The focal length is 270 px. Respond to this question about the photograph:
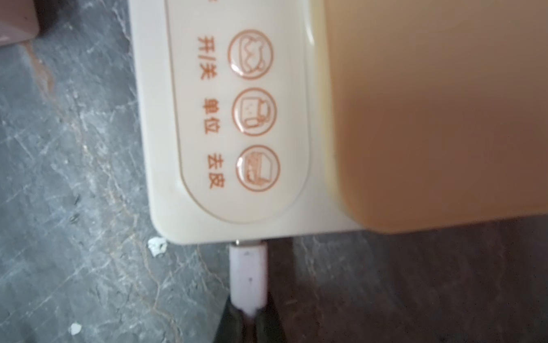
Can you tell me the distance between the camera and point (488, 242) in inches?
4.48

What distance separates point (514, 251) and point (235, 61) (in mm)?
122

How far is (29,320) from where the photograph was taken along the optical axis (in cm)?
9.5

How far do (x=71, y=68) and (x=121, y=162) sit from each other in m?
0.03

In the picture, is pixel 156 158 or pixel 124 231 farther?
pixel 124 231

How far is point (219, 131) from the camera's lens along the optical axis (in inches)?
2.90

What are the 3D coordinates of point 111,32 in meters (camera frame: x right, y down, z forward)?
(-0.055, -0.044, 0.085)

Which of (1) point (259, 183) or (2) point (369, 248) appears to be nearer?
(1) point (259, 183)

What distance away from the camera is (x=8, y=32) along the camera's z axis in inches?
2.84

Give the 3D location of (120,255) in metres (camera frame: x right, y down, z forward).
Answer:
(-0.057, 0.029, 0.096)

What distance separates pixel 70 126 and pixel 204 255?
0.211 ft

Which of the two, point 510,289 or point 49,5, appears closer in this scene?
point 49,5

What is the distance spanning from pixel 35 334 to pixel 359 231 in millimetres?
127

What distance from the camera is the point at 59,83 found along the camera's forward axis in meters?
0.09

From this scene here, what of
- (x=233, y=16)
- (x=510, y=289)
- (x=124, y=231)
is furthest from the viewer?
(x=510, y=289)

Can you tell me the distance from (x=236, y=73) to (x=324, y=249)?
6.8 cm

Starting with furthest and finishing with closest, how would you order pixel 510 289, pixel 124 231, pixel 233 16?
pixel 510 289 → pixel 124 231 → pixel 233 16

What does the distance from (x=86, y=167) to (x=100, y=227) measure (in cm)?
2.1

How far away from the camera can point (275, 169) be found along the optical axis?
0.08 meters

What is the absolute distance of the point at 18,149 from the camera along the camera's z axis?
0.09 meters

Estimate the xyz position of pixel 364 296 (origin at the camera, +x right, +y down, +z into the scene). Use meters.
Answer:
(0.033, 0.043, 0.111)

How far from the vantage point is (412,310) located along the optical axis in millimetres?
114

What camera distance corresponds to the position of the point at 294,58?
74 millimetres
